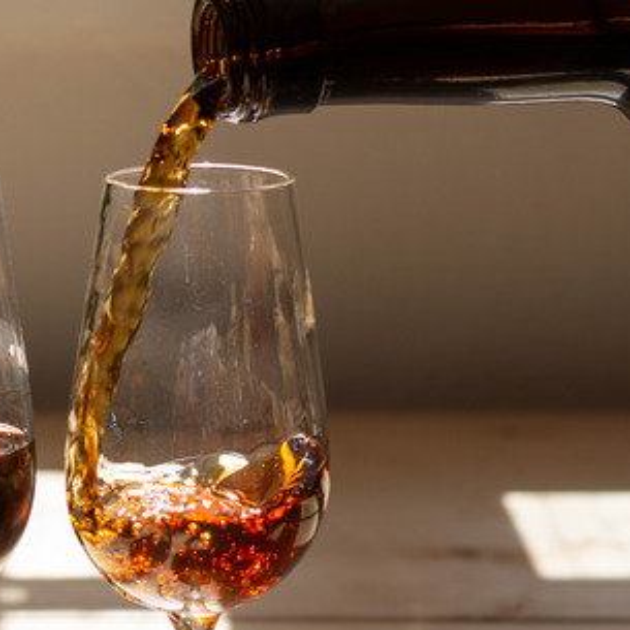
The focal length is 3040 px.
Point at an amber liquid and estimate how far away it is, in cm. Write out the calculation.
Location: (131, 281)
Edge pixels: (73, 496), (201, 79)
Apparent size = sqrt((201 - 73)^2 + (496 - 79)^2) = 436 px
Physical size: about 9.6 cm
Depth = focal length * physical size / apparent size = 3040 * 9.6 / 436 = 66.9 cm
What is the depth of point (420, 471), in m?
0.98
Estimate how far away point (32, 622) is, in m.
0.83
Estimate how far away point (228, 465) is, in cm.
66.4
